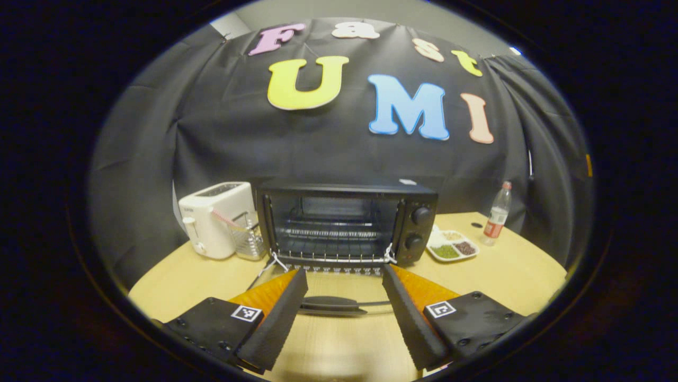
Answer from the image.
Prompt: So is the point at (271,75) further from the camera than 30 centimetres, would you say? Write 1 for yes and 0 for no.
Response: 1

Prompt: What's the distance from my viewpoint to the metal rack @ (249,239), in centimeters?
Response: 35.0 centimetres

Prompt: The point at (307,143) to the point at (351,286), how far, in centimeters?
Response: 53.6 centimetres

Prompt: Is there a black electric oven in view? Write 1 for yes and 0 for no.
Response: 1

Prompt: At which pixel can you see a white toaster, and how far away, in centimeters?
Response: (217,217), 30.8 centimetres

